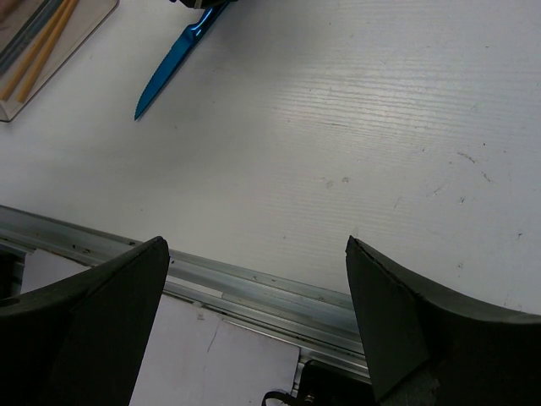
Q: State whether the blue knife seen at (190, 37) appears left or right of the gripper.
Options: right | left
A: left
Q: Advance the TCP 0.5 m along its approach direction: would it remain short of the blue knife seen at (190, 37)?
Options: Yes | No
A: No
